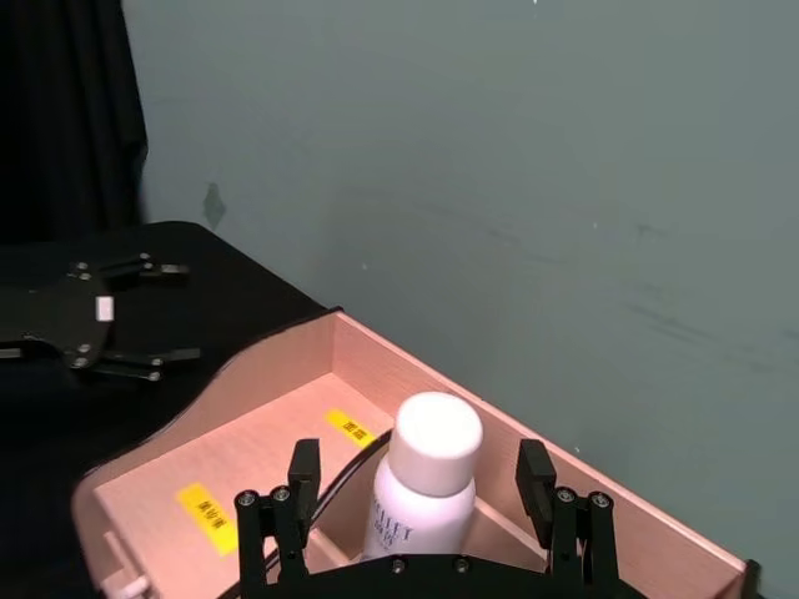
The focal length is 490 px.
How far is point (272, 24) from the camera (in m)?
0.56
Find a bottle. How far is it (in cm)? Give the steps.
Location: (422, 499)
Endpoints: (376, 471), (474, 488)
Apparent size = √((474 - 376)² + (488 - 471)²) = 99 px
Actual size ≈ 4.1 cm
Distance = focal length · actual size / apparent size = 490 · 4.1 / 99 = 20.3 cm
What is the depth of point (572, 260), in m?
0.40
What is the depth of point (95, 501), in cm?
26.8
